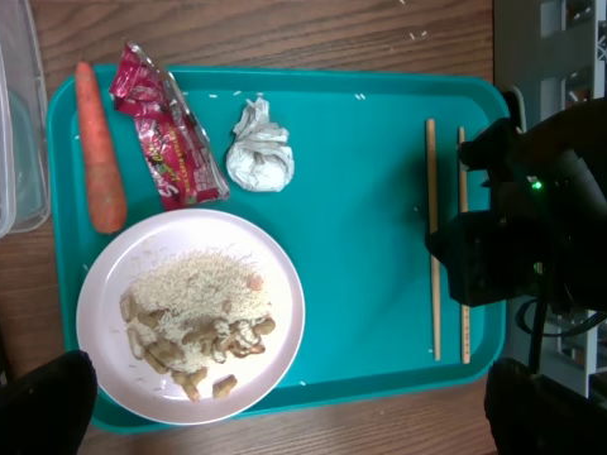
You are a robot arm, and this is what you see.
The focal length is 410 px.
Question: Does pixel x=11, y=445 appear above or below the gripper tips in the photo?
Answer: below

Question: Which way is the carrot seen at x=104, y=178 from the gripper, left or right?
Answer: left

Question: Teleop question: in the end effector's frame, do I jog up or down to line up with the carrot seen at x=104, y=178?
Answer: down

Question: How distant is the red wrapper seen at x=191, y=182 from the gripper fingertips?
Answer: 26.3 cm

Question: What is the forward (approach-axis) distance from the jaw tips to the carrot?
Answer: 22.3 cm

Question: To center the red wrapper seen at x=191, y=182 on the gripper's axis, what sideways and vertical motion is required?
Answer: 8.1 cm left, then 4.2 cm down

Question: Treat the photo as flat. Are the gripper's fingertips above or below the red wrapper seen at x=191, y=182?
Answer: below

